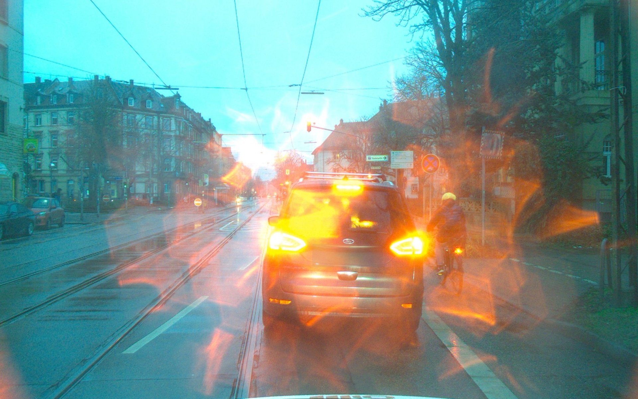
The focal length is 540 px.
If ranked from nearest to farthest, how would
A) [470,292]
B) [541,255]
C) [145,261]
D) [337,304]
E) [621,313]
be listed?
[337,304] < [621,313] < [470,292] < [145,261] < [541,255]

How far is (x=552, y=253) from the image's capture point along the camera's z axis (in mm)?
14386

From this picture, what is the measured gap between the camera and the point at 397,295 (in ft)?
18.1

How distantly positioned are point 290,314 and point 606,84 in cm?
1942

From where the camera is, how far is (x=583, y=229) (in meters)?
16.9

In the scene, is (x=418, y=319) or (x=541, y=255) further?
(x=541, y=255)

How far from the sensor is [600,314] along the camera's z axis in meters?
6.65

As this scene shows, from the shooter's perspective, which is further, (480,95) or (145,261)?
(480,95)

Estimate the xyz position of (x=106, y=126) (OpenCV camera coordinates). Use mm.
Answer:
(-25123, -7609, 61790)

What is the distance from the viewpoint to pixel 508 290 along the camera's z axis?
9.44 meters

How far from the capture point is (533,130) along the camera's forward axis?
20677 millimetres

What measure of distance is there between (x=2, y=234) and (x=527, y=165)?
19.6 meters

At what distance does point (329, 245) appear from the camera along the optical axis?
216 inches

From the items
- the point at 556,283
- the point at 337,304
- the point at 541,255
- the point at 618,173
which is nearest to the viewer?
the point at 337,304

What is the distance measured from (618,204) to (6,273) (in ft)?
36.2

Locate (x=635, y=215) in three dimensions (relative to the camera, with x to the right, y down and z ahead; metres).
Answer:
(4.06, 0.25, 6.99)

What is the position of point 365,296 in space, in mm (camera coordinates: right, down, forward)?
(419, 970, 5437)

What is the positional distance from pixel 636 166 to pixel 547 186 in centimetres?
1019

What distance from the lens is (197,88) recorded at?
1506 inches

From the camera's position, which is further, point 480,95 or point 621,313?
point 480,95

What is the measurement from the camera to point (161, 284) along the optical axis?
9397 millimetres

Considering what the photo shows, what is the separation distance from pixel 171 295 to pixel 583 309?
20.0 feet

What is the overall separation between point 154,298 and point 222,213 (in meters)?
39.8
